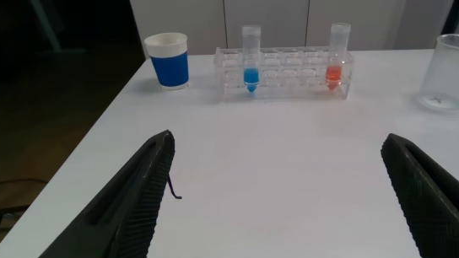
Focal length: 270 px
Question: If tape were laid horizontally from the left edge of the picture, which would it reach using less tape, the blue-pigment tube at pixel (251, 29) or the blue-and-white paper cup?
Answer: the blue-and-white paper cup

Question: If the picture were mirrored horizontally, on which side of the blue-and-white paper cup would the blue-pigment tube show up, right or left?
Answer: left

